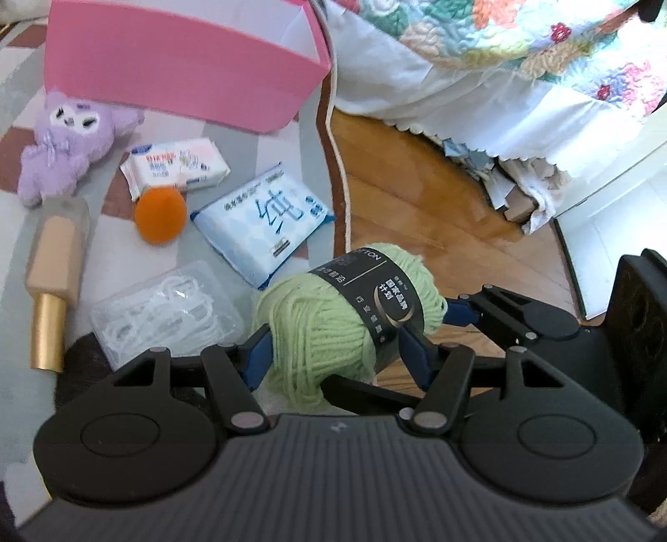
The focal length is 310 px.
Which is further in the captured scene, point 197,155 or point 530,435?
point 197,155

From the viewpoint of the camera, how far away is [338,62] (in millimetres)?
399

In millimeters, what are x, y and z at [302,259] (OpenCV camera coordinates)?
(-31, 2, 279)

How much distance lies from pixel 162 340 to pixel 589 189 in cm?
203.7

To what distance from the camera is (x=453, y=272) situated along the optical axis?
0.450 metres

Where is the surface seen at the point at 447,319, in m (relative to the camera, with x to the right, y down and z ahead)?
(0.076, 0.043, 0.201)

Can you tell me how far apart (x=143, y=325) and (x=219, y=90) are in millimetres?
217

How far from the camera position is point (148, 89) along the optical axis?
218mm

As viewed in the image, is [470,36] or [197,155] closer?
[197,155]

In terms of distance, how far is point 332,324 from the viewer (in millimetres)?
141

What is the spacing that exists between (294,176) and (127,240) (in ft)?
0.616

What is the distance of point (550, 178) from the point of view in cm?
70.1

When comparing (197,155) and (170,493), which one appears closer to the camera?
(170,493)

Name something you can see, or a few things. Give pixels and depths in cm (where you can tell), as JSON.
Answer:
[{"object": "blue wipes pack", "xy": [267, 221], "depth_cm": 25.4}, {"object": "orange ball", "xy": [161, 215], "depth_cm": 18.1}, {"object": "small tissue pack", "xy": [175, 167], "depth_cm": 21.4}, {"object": "pink box", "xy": [179, 79], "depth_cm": 22.1}, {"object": "purple plush", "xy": [71, 142]}, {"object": "beige bottle", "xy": [54, 267]}]

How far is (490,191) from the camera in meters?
0.735

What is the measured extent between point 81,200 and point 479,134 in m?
0.657

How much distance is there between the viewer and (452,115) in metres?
0.549

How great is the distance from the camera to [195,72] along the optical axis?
0.220 metres
